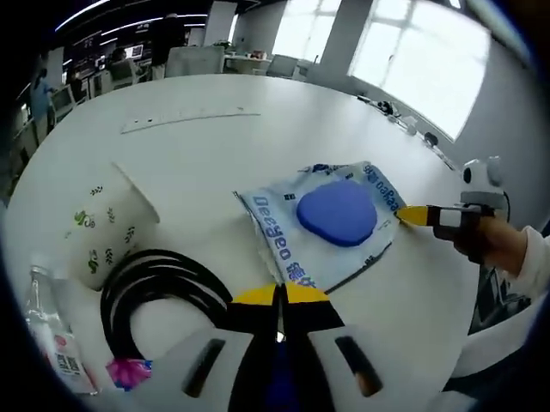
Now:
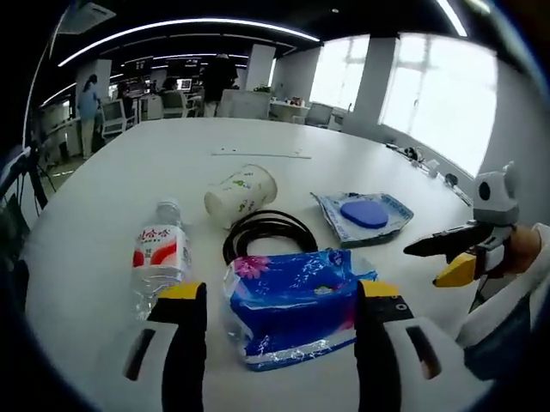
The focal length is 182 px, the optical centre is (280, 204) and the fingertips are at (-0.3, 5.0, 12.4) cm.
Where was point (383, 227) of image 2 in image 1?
[369, 237]
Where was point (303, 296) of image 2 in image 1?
out of view
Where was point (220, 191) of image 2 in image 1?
[62, 242]
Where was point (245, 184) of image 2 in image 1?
[87, 221]
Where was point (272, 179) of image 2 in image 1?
[137, 190]
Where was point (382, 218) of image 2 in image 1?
[369, 221]
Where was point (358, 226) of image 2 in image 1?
[327, 244]
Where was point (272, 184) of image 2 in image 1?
[139, 198]
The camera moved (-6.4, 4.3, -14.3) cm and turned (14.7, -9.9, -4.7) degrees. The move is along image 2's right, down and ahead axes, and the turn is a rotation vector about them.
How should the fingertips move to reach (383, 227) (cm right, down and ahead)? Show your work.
Same point in image 1: (369, 237)
Lens distortion: large, but it has little effect on this depth
Without the rotation = (369, 237) rotated by (-14.7, 9.9, 4.7) degrees = (418, 307)
Shift in y = 307 − 227 = 80 px
Pixels from centre = 307 − 204 = 103 px
Depth = (focal length × move down − pixels from centre × move ahead) / shift = (182 × 4.3 − 103 × (-14.3)) / 80 = (782.6 − (-1472.9)) / 80 = 2255.5 / 80 = 28.2 cm
Right of the camera ≈ 18.3 cm
Down from the camera ≈ 4.1 cm
From the fingertips = (right, down, depth) − fingertips = (18.3, 4.1, 28.2) − (-0.3, 5.0, 12.4) = (18.6, -0.9, 15.8) cm
Between the fingers? no
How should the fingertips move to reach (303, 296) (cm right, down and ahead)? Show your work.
Same point in image 1: out of view, so can't triangulate
Estimated depth ≈ 14.0 cm
Right of the camera ≈ 2.0 cm
Down from the camera ≈ 7.9 cm
From the fingertips = (right, down, depth) − fingertips = (2.0, 7.9, 14.0) − (-0.3, 5.0, 12.4) = (2.3, 2.9, 1.6) cm
Between the fingers? no
